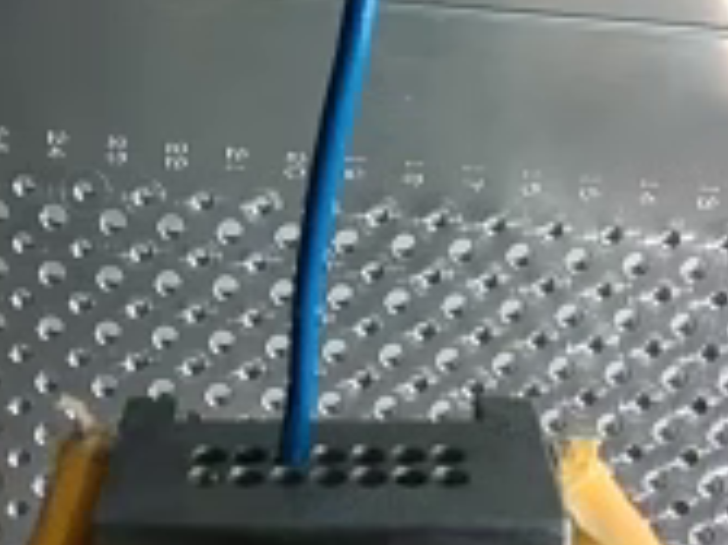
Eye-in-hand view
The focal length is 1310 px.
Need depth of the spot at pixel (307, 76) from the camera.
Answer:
Approx. 43.2 centimeters
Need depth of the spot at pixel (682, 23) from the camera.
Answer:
Approx. 43.3 centimeters
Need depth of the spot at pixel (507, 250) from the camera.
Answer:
Approx. 45.2 centimeters
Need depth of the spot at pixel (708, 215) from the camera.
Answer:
Approx. 45.2 centimeters
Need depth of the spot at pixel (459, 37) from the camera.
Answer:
Approx. 43.1 centimeters
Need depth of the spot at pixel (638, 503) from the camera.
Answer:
Approx. 48.1 centimeters
